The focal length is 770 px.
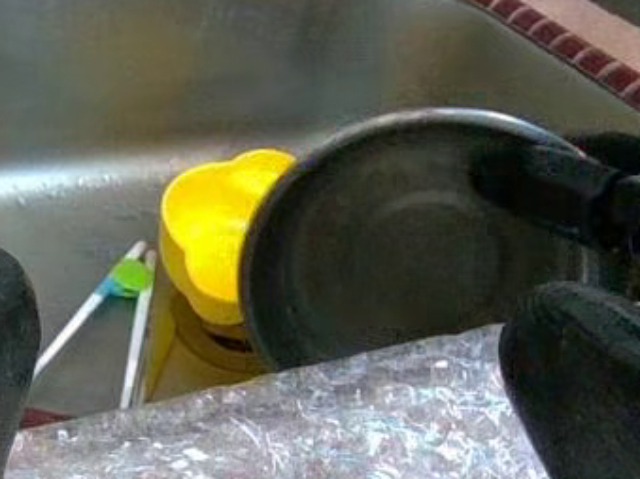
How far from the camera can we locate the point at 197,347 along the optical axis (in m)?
0.399

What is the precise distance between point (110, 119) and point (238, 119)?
92mm

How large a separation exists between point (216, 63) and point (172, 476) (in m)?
0.379

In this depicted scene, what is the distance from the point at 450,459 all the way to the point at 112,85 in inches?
14.17

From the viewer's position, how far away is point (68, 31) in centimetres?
42.3

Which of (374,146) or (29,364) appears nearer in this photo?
(29,364)

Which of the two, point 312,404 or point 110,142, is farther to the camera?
point 110,142

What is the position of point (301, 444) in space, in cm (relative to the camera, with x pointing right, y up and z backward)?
(-0.4, -4.3, -16.0)

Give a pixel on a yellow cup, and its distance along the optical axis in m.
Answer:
(212, 238), 0.408 m

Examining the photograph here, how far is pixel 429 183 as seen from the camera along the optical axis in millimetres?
273

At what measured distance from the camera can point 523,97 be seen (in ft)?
1.636

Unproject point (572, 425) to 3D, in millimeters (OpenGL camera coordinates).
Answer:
(29, -21, -91)

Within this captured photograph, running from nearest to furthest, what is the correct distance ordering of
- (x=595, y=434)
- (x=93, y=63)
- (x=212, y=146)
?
(x=595, y=434), (x=93, y=63), (x=212, y=146)

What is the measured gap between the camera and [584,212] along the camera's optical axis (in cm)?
24.2

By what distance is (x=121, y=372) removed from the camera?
0.376 m

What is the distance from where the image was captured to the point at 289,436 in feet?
0.528

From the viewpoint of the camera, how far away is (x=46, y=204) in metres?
0.452

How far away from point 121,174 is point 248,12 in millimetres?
130
